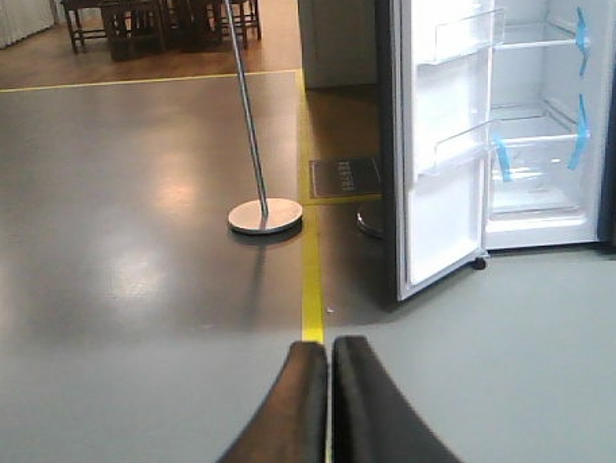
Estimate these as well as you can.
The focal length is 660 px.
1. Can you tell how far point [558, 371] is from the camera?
I'd say 149.8 cm.
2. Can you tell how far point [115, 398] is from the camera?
I'd say 157.2 cm.
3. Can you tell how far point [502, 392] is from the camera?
I'd say 145.5 cm.
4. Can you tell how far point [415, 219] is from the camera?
I'd say 166.4 cm.
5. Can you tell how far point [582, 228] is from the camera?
I'd say 198.8 cm.
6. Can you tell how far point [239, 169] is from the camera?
I'd say 290.0 cm.
